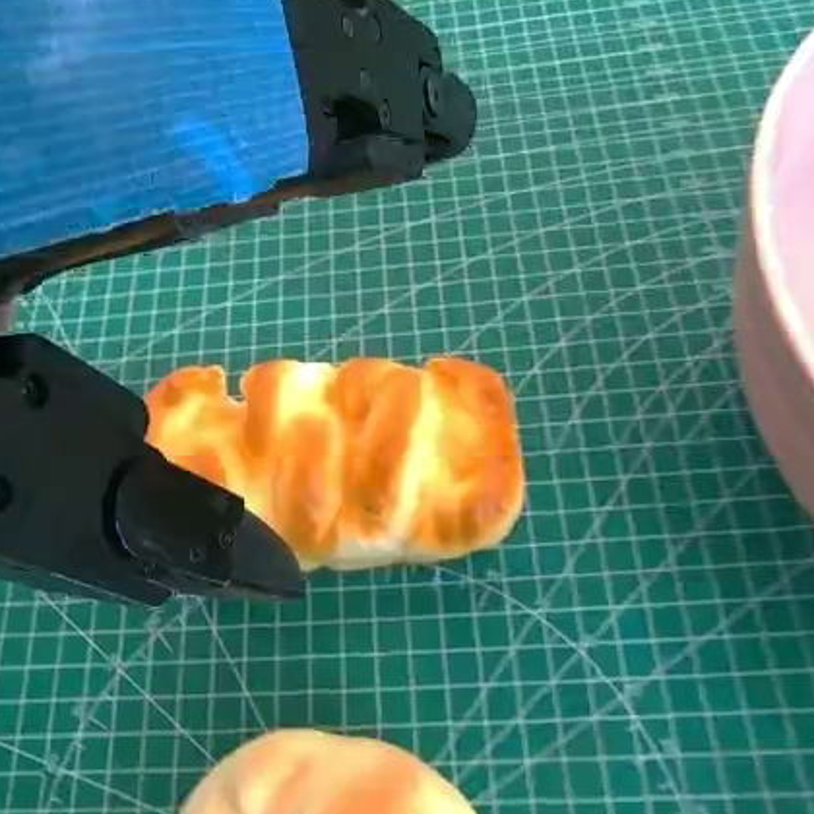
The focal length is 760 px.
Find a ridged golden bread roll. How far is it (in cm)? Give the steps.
Location: (340, 456)
Edges: (332, 362), (341, 569)
Size in the image = √((341 − 332)² + (569 − 362)²) = 207 px
Actual size ≈ 5.8 cm
Distance = focal length × actual size ÷ size in the image = 760 × 5.8 ÷ 207 = 21.3 cm
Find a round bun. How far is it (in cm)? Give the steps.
Location: (326, 801)
Edges: (190, 793), (460, 793)
Size in the image = 460 − 190 = 270 px
Actual size ≈ 6.4 cm
Distance = focal length × actual size ÷ size in the image = 760 × 6.4 ÷ 270 = 18.0 cm
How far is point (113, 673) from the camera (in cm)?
22.5
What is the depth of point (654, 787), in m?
0.194
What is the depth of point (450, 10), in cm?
34.1
